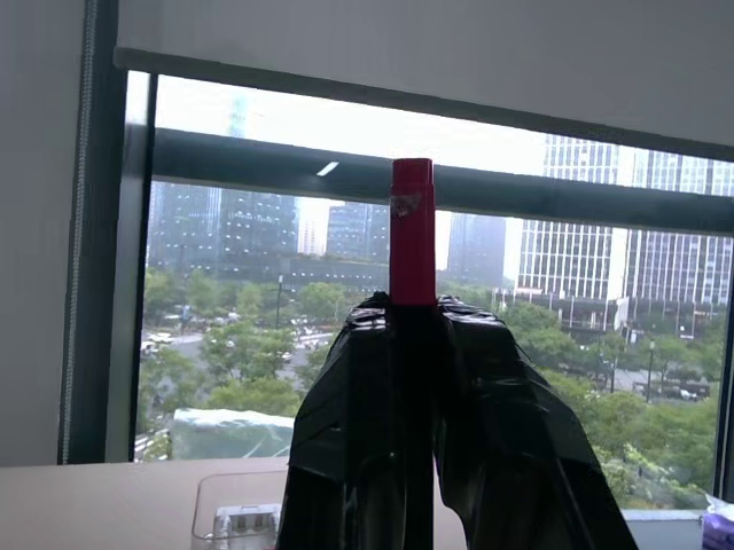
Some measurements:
> Tell me the actual length of the red-ended pen at (411,230). Report lengths in millimeters. Tell me briefly.
Looks like 30 millimetres.
> What's the distance to the red-ended pen at (411,230) from the camera position? Report lengths in millimeters. Tell me briefly.
About 91 millimetres from the camera.
